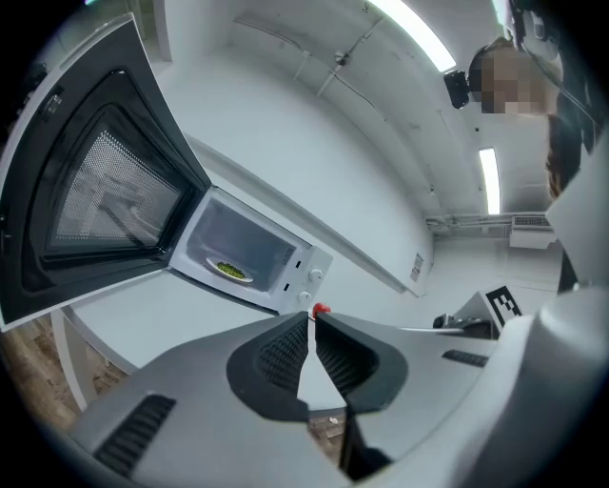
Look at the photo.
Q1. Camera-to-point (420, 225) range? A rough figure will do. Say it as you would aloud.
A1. Two hundred fifty centimetres

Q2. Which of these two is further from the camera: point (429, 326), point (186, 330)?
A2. Point (429, 326)

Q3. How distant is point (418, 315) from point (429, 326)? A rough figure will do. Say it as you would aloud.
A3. Thirty-seven centimetres

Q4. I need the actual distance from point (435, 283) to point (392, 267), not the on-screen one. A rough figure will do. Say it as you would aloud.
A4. One hundred sixty-six centimetres

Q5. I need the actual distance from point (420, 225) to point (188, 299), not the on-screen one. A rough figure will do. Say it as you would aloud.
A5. Three hundred forty-seven centimetres

